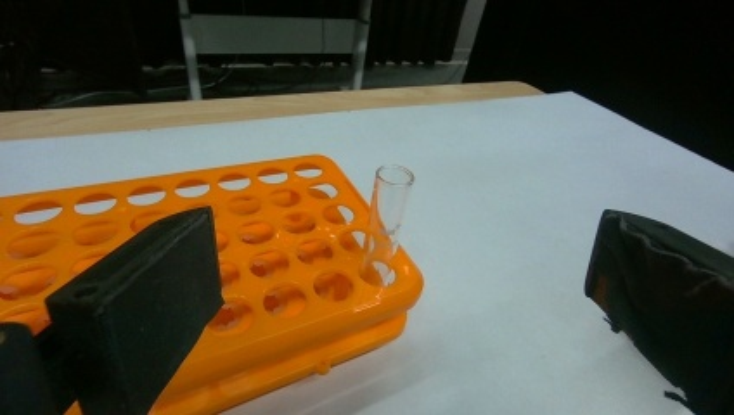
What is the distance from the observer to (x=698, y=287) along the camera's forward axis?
0.061 meters

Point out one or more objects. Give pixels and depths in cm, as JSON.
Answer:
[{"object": "orange tube rack", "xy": [260, 251], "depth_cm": 17.7}]

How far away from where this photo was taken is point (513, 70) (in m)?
1.312

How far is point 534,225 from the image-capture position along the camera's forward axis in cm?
30.7

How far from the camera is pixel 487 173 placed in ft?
1.182

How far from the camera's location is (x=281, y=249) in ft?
0.589

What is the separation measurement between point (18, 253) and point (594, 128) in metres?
0.577

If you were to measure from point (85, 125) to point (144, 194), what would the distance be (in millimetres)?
218

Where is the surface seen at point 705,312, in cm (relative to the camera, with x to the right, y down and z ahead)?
(5.5, 1.7, 6.0)

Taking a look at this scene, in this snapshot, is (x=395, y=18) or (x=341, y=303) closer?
(x=341, y=303)

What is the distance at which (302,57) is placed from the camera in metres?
2.130

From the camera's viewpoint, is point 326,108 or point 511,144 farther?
point 326,108

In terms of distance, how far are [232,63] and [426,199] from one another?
1.977m

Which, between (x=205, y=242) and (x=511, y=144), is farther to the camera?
(x=511, y=144)

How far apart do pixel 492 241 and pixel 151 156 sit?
0.909 feet

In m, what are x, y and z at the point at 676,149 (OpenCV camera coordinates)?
(0.406, -0.076, 0.486)

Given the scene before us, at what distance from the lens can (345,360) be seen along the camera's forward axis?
19.1cm

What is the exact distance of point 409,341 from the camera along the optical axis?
20.6 centimetres
